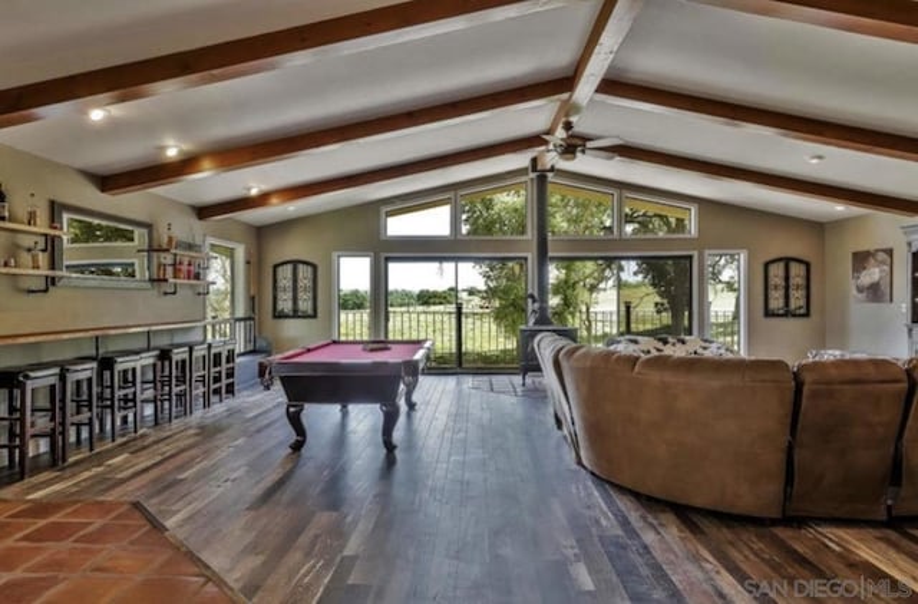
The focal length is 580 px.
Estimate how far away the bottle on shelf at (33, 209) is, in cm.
465.6
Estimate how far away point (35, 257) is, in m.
4.680
